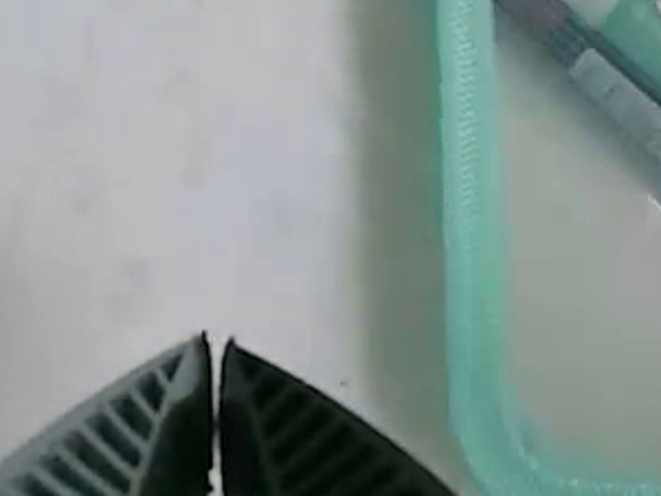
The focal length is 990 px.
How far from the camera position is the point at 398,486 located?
10.7 centimetres

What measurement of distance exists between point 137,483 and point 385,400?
0.120 metres

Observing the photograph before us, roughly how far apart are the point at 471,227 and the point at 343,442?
105mm

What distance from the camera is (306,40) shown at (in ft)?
0.758

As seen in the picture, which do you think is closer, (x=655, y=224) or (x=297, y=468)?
(x=297, y=468)

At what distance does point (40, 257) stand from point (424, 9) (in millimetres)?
107

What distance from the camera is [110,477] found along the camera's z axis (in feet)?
0.344

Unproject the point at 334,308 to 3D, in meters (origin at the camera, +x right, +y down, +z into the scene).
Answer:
(0.001, 0.013, 0.223)

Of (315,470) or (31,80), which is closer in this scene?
(315,470)

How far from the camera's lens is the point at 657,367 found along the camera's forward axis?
0.221 m

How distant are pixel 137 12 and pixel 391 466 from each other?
155mm

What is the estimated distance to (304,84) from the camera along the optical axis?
0.230 meters

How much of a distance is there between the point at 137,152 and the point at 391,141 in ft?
0.195

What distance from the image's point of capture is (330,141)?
0.228 meters

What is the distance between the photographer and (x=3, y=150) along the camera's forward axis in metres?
0.230

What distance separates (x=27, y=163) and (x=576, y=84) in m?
0.129

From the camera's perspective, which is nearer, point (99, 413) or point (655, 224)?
point (99, 413)

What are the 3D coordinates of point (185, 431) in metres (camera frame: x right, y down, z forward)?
(-0.017, 0.022, 0.117)

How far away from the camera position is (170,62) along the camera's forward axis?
0.759ft

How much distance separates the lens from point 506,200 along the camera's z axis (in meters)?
0.226

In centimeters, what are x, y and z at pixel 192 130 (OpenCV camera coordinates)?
(-3.2, -2.7, 22.9)
